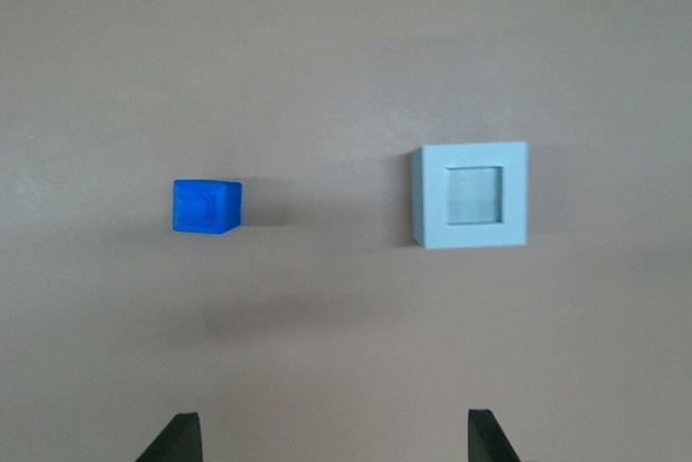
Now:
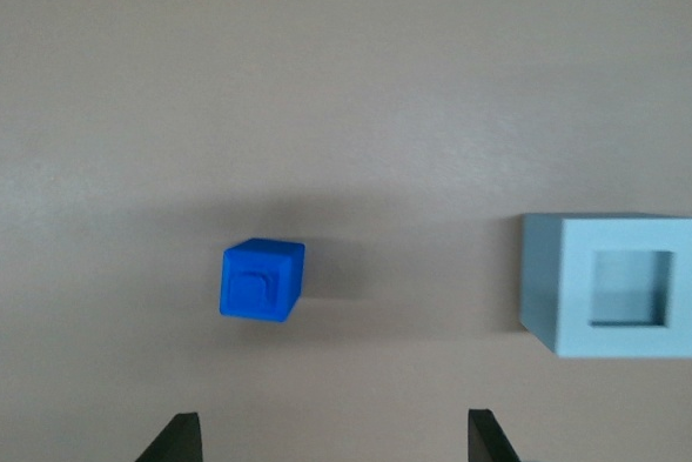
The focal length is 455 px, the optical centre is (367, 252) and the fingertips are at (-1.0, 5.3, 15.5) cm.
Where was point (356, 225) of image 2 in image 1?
[282, 166]
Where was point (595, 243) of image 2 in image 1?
[446, 162]
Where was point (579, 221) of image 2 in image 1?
[434, 146]
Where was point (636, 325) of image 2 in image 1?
[482, 223]
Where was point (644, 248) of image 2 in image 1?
[481, 165]
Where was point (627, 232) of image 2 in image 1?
[469, 153]
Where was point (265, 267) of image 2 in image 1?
[205, 191]
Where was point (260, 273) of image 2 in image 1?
[201, 195]
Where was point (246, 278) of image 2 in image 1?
[190, 198]
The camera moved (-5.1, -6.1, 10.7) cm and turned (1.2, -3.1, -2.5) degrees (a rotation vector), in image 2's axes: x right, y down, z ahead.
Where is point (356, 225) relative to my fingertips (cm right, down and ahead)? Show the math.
In image 1: (282, 166)
Lens distortion: small
Without the rotation = (282, 166) rotated by (-1.2, 3.1, 2.5) degrees = (311, 173)
Parallax in y = 173 - 225 = -52 px
Pixels from centre = 173 - 252 = -79 px
Depth = (focal length * move down - pixels from centre * move ahead) / parallax = (455 * (-6.1) - (-79) * 10.7) / (-52) = (-2775.5 - (-845.3)) / (-52) = -1930.2 / (-52) = 37.1 cm
Right of the camera = (x - centre x) * depth / focal length = (356 - 367) * 37.1 / 455 = -0.9 cm
Down from the camera = (y - centre y) * depth / focal length = (225 - 252) * 37.1 / 455 = -2.2 cm
From the fingertips = (right, down, depth) - fingertips = (-0.9, -2.2, 37.1) - (-1.0, 5.3, 15.5) = (0.1, -7.5, 21.6) cm
Would closing now pinch that exact spot? no
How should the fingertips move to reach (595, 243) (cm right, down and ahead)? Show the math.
In image 1: (446, 162)
Lens distortion: small
Without the rotation = (446, 162) rotated by (-1.2, 3.1, 2.5) degrees = (475, 175)
Parallax in x = 475 - 595 = -120 px
Pixels from centre = 475 - 367 = 108 px
Depth = (focal length * move right - pixels from centre * move ahead) / parallax = (455 * (-5.1) - 108 * 10.7) / (-120) = (-2320.5 - 1155.6) / (-120) = -3476.1 / (-120) = 29.0 cm
Right of the camera: about 14.7 cm
Down from the camera: about -0.5 cm
From the fingertips = (right, down, depth) - fingertips = (14.7, -0.5, 29.0) - (-1.0, 5.3, 15.5) = (15.7, -5.8, 13.5) cm
Would closing now pinch that exact spot? no
